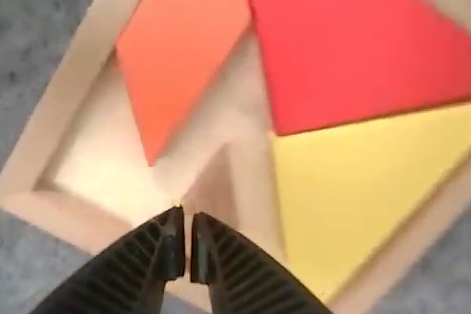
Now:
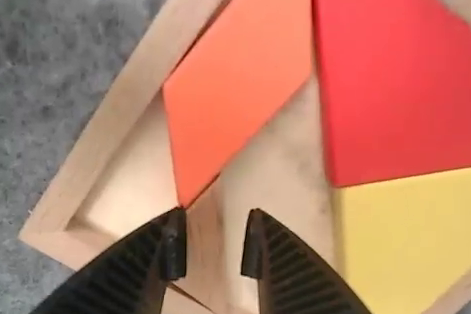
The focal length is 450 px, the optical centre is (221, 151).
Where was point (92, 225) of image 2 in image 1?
[59, 186]
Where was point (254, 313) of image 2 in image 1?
hidden
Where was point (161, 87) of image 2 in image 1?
[114, 45]
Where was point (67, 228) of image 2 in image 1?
[34, 190]
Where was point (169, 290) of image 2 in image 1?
hidden
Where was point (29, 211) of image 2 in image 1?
[1, 175]
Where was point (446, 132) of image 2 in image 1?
[382, 77]
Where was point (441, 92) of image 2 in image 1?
[373, 38]
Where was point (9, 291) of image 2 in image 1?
out of view
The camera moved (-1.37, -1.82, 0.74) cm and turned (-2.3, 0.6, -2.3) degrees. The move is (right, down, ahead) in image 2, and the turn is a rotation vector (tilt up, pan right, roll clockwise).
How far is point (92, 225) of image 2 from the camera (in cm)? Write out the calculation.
Match in image 1: (59, 186)
Lens distortion: small
Corrected for the turn = (59, 186) rotated by (2.3, -0.6, 2.3) degrees = (53, 161)
Shift in y = 161 - 225 = -64 px
Pixels from centre = 161 - 151 = 10 px
Depth = (focal length · move down - pixels from centre · move ahead) / shift = (450 · (-1.82) - 10 · 0.74) / (-64) = (-819 - 7.4) / (-64) = -826.4 / (-64) = 12.9 cm
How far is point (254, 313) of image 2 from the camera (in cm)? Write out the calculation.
Match in image 1: hidden, so can't triangulate
Depth ≈ 14.2 cm
